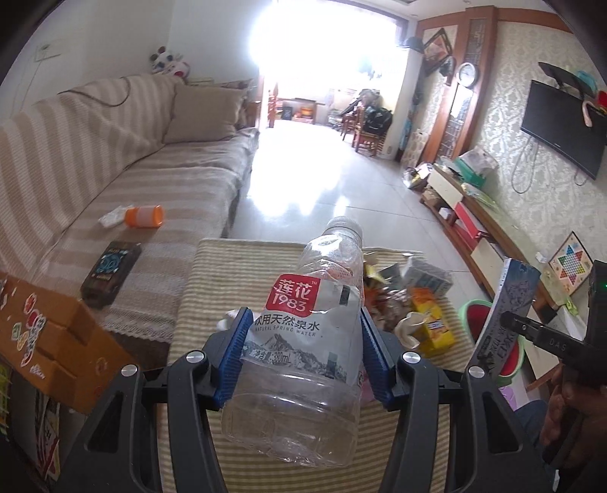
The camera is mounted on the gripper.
how far away is the dark box at (x=112, y=271) from the camera in this shot
A: 0.6ft
B: 1.3ft
C: 5.2ft
D: 2.6ft

B

whats closer to the camera the orange-lidded jar at (x=146, y=216) or the sofa at (x=133, y=182)
A: the sofa
B: the orange-lidded jar

B

The spot at pixel (x=245, y=105) closer than 2ft to the lens?
A: Yes
B: No

B

What depth would a depth sensor at the camera report for the spot at pixel (x=383, y=125)?
A: 4.0ft
B: 8.4ft
C: 17.6ft
D: 37.1ft

B

Please compare the spot at pixel (x=275, y=225) and the spot at pixel (x=217, y=160) and say which is nearer to the camera.
A: the spot at pixel (x=217, y=160)
B: the spot at pixel (x=275, y=225)

A

